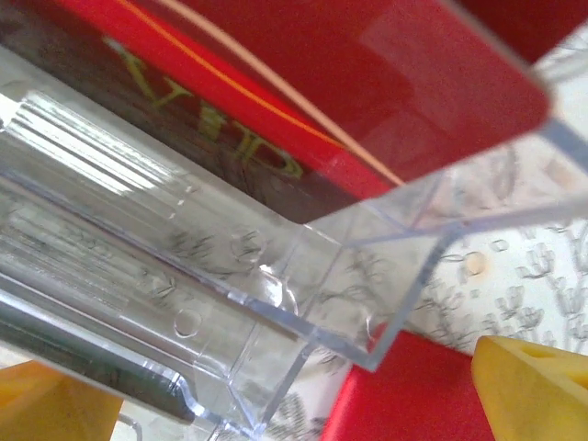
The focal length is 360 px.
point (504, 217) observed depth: 14.1 cm.
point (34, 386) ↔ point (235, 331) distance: 5.7 cm.
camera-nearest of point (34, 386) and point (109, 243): Point (34, 386).
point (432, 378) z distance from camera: 12.2 cm.
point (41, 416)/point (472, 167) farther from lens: Point (472, 167).
